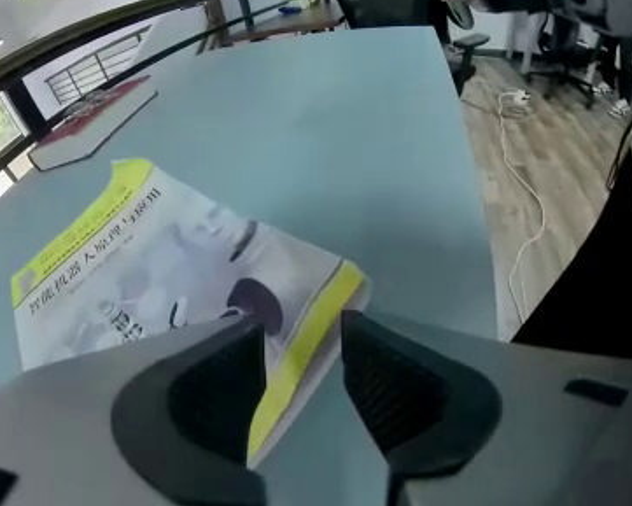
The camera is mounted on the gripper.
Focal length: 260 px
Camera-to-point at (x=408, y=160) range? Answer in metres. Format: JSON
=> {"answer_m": 0.215}
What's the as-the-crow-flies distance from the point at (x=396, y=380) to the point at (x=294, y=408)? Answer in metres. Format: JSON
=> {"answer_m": 0.068}
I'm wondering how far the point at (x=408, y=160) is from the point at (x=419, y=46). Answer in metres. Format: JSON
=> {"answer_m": 0.402}
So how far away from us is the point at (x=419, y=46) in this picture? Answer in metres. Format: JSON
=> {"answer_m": 0.408}
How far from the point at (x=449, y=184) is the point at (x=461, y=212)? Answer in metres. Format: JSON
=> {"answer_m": 0.030}
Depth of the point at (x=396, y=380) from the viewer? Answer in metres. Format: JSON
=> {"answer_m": 0.077}
